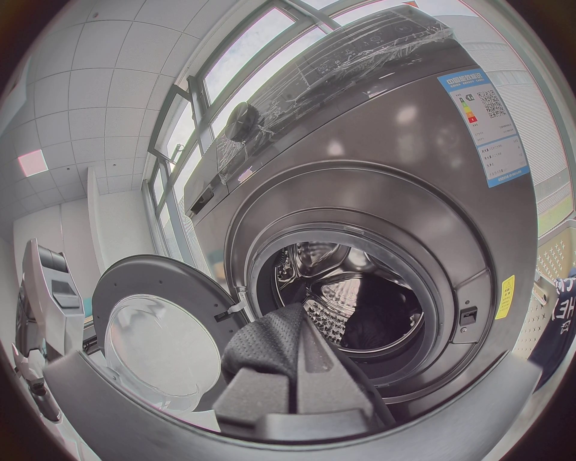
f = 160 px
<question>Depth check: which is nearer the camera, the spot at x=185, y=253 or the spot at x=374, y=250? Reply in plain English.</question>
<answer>Between the spot at x=185, y=253 and the spot at x=374, y=250, the one more in the foreground is the spot at x=374, y=250.</answer>
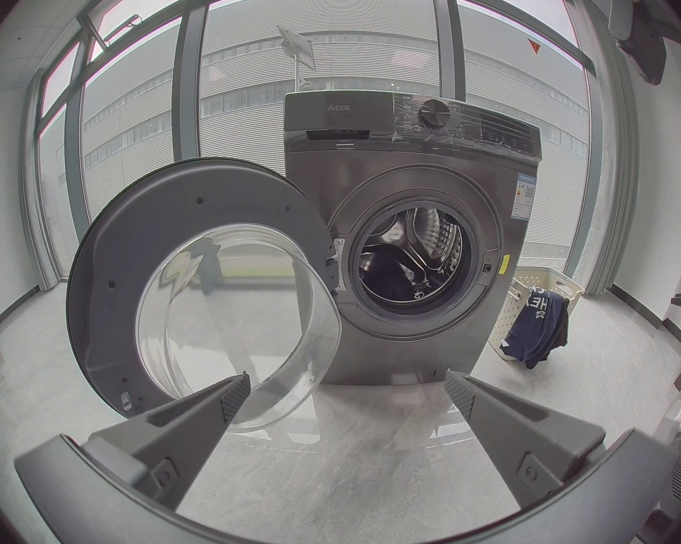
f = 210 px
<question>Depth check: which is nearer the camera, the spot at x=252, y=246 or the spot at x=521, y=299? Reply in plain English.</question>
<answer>Between the spot at x=252, y=246 and the spot at x=521, y=299, the one more in the foreground is the spot at x=252, y=246.</answer>
